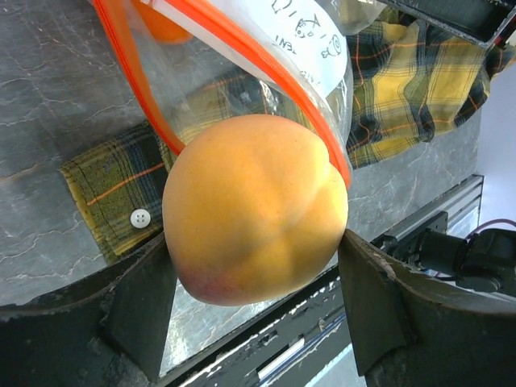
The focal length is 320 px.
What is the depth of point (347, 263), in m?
0.127
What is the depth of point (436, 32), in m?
0.377
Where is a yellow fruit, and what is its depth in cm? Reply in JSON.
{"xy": [255, 197], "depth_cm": 10.9}
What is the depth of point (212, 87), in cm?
23.5
